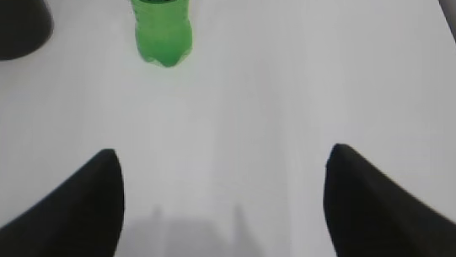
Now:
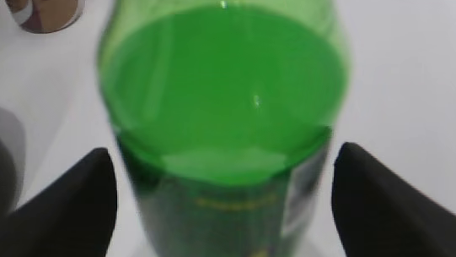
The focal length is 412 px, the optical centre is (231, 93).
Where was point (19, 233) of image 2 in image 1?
on the gripper
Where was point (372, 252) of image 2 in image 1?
on the gripper
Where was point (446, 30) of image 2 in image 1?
out of view
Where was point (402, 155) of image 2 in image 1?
out of view
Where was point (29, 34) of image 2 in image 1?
out of view
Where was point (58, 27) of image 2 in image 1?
out of view
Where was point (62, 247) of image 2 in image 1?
on the gripper
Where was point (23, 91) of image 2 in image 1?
out of view
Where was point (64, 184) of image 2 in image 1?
on the gripper
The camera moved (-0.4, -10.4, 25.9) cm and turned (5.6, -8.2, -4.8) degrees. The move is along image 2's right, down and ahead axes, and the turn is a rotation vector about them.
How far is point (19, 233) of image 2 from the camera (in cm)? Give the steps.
Same point in image 1: it moves with the camera, so can't triangulate
Estimated depth ≈ 7.7 cm
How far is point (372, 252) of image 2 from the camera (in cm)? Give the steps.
Same point in image 1: it moves with the camera, so can't triangulate
Estimated depth ≈ 9.6 cm
